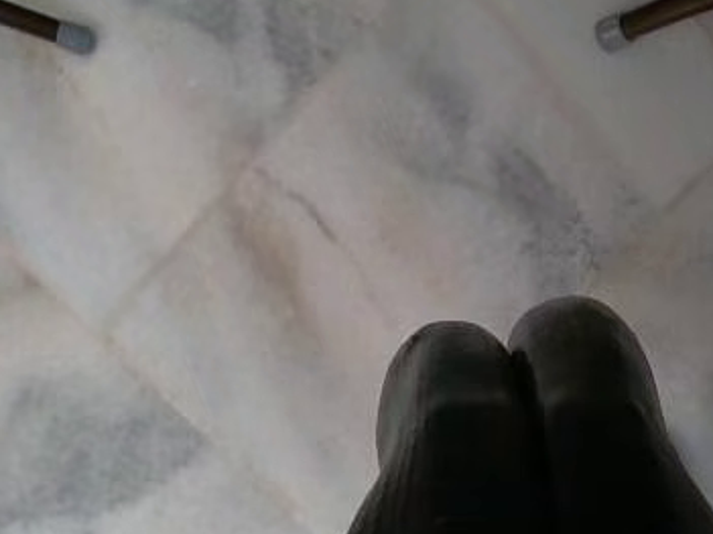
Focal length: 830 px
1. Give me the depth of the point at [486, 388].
about 7.5 cm
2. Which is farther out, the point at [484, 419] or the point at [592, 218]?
the point at [592, 218]
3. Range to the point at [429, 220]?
about 68.7 cm
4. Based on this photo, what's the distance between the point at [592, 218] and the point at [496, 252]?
about 8.2 cm
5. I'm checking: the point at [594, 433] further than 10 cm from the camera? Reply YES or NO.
NO
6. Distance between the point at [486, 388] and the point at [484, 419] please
about 0.5 cm
